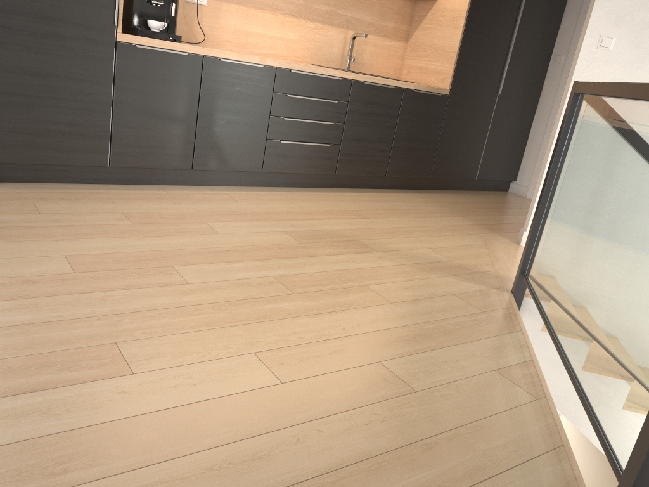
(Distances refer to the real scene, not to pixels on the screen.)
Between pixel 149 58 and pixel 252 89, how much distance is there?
0.67 metres

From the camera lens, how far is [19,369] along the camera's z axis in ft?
4.87

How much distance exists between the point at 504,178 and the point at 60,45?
12.9 feet

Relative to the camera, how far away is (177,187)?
3.51 meters

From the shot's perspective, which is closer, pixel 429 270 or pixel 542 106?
pixel 429 270

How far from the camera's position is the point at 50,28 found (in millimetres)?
2823

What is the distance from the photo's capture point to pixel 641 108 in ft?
5.53

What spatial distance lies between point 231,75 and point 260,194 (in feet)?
2.52

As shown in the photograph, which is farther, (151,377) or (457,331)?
(457,331)

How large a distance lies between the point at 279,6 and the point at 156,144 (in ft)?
5.00

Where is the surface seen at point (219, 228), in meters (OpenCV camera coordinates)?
(-0.54, -0.08, 2.88)

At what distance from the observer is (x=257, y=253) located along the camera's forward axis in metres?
2.63

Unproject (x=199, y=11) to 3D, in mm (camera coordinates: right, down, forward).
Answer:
(-839, -1560, 3786)

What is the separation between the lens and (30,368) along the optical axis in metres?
1.50

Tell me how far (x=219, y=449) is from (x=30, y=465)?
0.40m

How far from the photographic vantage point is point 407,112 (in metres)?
4.36

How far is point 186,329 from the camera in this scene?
184 cm

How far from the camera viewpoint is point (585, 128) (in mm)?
2209

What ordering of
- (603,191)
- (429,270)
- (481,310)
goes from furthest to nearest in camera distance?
(429,270)
(481,310)
(603,191)

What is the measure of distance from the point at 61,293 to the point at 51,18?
1633 mm

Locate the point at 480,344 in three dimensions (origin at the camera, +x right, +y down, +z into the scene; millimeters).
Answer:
(587, 379, 2120)

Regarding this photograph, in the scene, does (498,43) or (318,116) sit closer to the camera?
(318,116)

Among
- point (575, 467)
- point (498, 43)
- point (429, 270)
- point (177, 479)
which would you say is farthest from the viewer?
point (498, 43)
